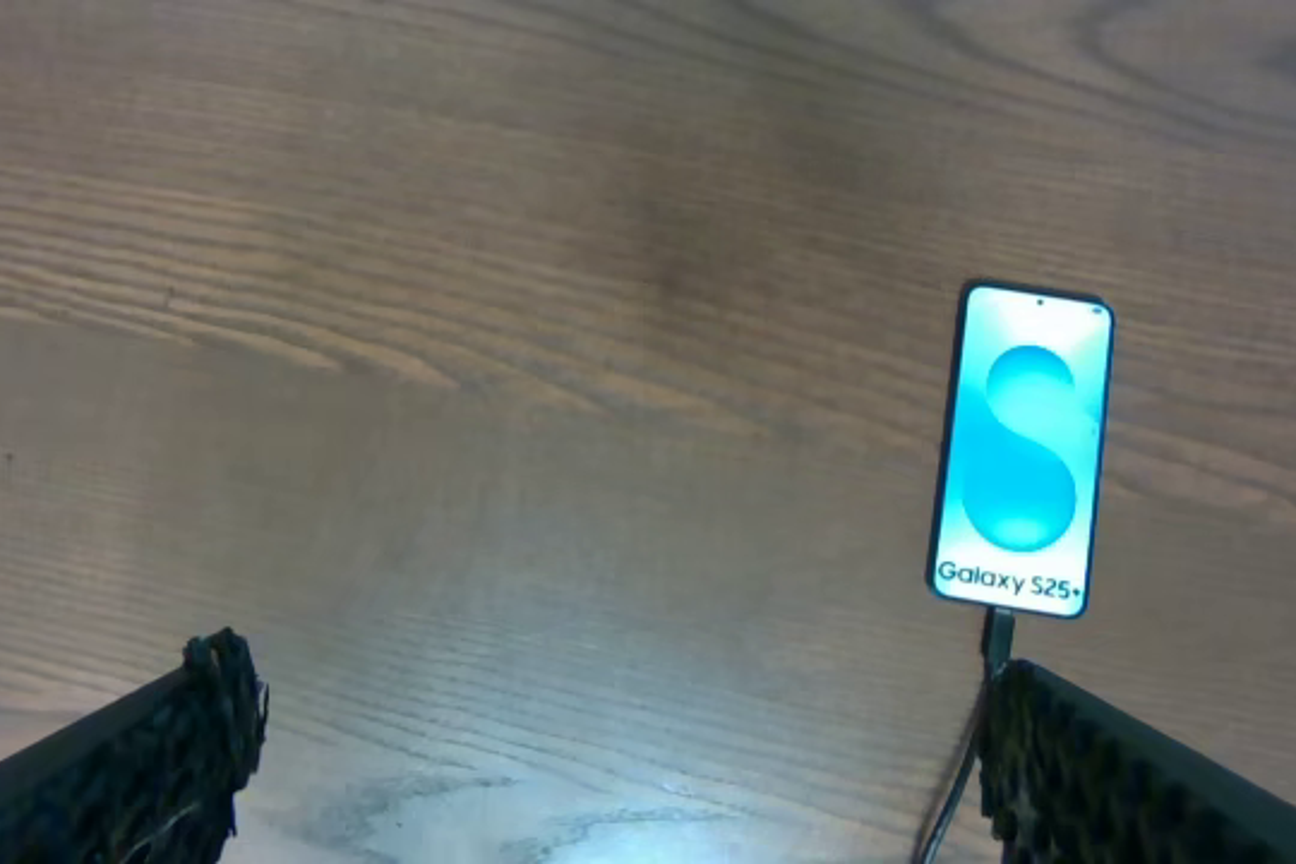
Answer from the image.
Prompt: What does the phone at [1016, 493] measure lengthwise? Answer in inches. Roughly is fine.
Response: 6

Prompt: What would you say the width of the phone at [1016, 493] is? Answer in inches. Roughly is fine.
Response: 3

Prompt: Depth to the phone at [1016, 493], please. Answer in inches. Roughly is fine.
Response: 15

